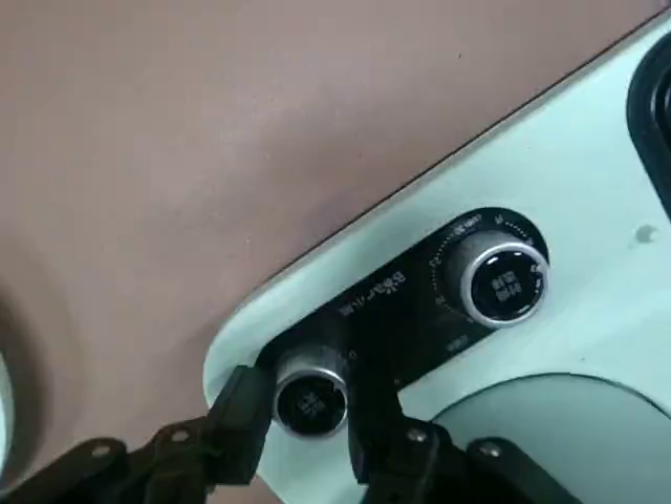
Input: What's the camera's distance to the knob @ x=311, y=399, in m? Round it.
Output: Approximately 0.15 m.
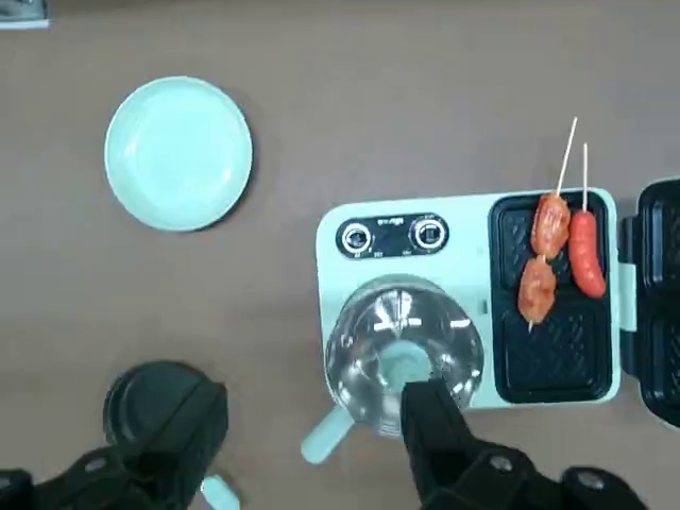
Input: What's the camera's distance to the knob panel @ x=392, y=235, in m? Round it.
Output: Approximately 0.49 m.
